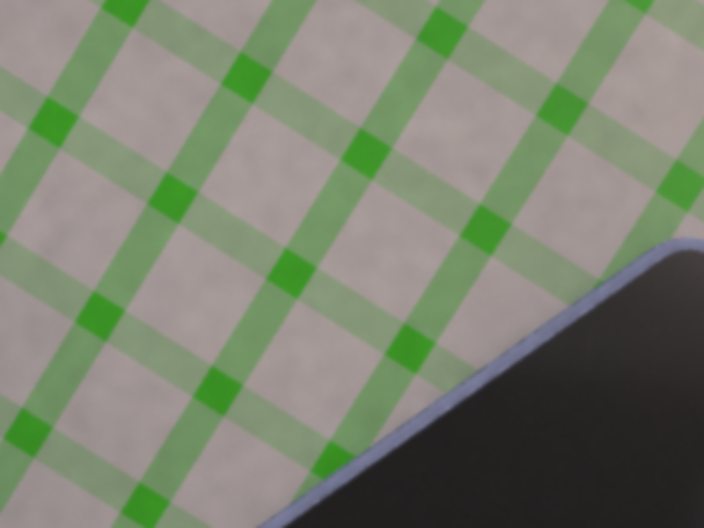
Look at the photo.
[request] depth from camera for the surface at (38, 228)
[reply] About 22.4cm
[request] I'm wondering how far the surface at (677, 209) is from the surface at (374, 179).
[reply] About 5.5cm
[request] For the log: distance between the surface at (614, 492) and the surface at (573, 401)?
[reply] About 1.8cm
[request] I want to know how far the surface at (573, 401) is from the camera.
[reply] About 20.6cm
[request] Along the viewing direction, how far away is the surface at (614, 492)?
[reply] About 20.6cm
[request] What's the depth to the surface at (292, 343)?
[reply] About 21.9cm
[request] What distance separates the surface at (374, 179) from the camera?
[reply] About 21.7cm
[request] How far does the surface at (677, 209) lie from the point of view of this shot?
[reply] About 21.2cm
